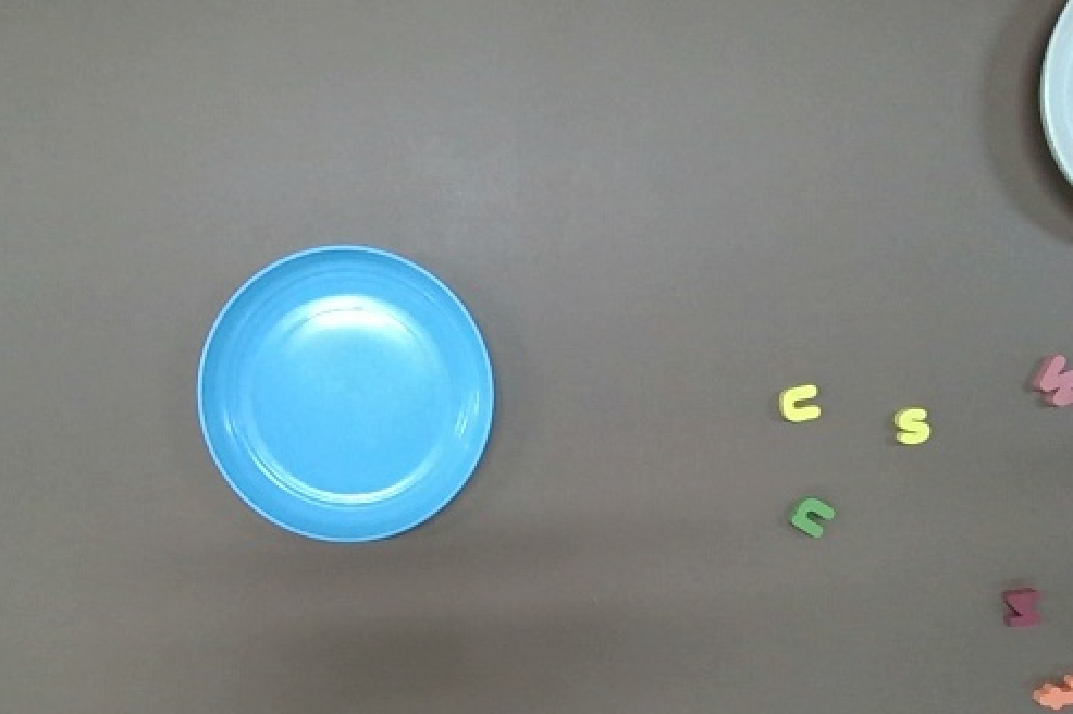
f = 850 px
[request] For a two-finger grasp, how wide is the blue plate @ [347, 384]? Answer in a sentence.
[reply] The blue plate @ [347, 384] is approximately 19.7 centimetres in width.
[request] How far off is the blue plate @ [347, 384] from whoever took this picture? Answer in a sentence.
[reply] The blue plate @ [347, 384] appears at a camera distance of 57.8 centimetres.
